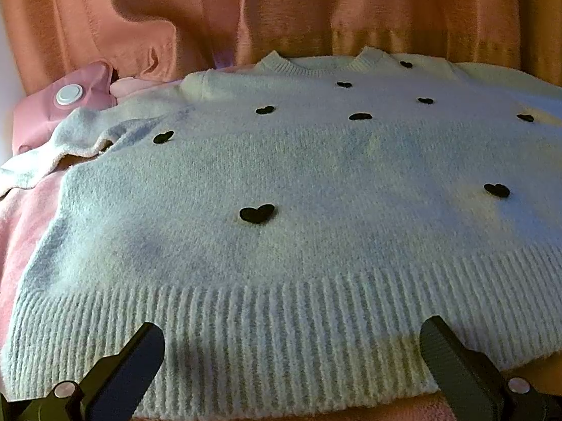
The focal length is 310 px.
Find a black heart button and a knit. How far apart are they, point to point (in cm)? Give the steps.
Black heart button: at (249, 215), depth ≈ 17.9 cm
Knit: at (297, 311), depth ≈ 13.5 cm
Gap in the image plane ≈ 5.3 cm
Depth gap = 17.9 − 13.5 = 4.4 cm
Straight-line distance = √(gap in the image plane² + depth gap²) = √(5.3² + 4.4²) = 6.9 cm
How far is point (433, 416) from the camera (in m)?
0.104
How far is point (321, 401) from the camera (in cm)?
11.0
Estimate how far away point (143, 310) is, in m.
0.138
